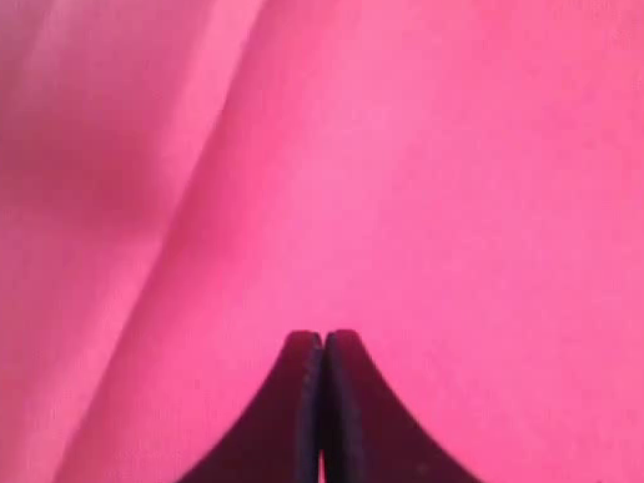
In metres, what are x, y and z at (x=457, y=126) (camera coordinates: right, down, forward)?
(0.034, -0.029, 0.154)

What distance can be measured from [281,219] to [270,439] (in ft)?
0.290

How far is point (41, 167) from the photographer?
6.90 inches

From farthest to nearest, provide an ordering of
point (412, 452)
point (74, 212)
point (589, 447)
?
point (74, 212), point (589, 447), point (412, 452)

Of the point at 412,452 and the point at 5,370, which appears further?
the point at 5,370

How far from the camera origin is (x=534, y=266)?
153 mm

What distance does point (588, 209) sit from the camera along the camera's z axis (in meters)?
0.150

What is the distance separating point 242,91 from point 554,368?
0.348 ft

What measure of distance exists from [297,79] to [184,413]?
0.314 ft

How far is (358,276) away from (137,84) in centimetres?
8.1

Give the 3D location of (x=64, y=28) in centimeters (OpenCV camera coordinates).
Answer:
(-7.3, -6.0, 17.2)

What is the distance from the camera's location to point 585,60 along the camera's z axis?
0.147 meters

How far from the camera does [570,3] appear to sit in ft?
0.482

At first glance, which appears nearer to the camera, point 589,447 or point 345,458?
point 345,458

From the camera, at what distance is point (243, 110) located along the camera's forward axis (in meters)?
0.163

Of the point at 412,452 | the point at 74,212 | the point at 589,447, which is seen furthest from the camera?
the point at 74,212

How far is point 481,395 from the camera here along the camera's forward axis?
15.7 centimetres

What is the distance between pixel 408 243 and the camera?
158 mm

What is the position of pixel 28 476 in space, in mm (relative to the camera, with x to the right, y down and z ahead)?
(-85, 68, 183)

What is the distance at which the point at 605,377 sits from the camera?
152 mm

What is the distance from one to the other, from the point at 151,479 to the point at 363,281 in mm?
81

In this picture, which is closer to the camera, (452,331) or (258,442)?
(258,442)

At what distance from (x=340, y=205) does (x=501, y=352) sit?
0.179 feet
